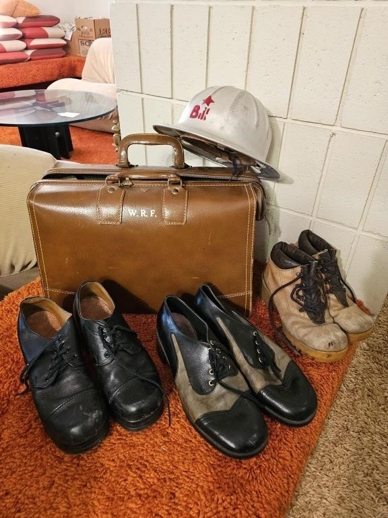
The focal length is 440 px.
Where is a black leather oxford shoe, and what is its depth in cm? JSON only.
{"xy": [209, 382], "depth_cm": 72.6}
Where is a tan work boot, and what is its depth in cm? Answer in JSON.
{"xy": [302, 303], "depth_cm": 84.3}
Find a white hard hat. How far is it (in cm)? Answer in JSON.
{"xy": [225, 128], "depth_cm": 81.3}
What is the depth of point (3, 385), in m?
0.776
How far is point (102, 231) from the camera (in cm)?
80.2
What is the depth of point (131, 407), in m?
0.707
